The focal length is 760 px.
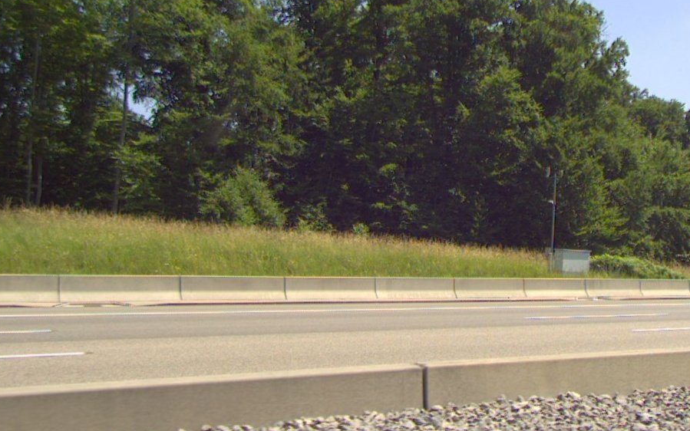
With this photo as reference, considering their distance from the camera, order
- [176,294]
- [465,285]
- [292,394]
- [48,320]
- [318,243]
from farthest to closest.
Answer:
[318,243] > [465,285] > [176,294] > [48,320] > [292,394]

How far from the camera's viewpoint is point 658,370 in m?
5.62

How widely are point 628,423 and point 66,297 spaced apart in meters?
20.2

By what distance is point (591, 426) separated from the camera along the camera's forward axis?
12.9ft

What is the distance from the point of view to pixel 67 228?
1110 inches

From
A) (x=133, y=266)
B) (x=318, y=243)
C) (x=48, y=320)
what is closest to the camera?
(x=48, y=320)

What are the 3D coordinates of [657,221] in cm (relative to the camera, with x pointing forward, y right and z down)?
(6062, 2547, 45)

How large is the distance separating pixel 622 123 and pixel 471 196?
19.1 metres

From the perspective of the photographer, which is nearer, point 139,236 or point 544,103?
point 139,236

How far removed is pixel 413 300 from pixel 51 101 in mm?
44838

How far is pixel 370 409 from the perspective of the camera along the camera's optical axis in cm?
428

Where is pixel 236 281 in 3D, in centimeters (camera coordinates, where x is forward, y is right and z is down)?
(2447, -350, 205)

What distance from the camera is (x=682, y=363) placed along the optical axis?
5.76 m

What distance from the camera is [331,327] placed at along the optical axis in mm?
15005

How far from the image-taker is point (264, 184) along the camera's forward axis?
50182 mm

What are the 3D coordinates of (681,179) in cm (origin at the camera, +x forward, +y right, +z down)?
(6325, 2854, -294)

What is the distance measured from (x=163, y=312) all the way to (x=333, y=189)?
1467 inches

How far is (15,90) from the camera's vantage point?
66.7m

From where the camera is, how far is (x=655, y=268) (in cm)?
3962

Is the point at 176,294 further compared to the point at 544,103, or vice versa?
the point at 544,103

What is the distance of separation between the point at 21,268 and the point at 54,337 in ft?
46.0

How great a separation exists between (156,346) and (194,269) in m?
12.4

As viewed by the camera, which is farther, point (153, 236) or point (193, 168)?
point (193, 168)
